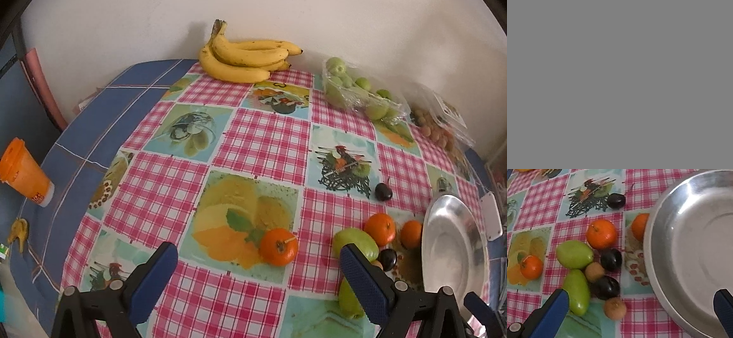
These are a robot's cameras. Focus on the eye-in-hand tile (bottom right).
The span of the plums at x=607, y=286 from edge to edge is 1.1 in.
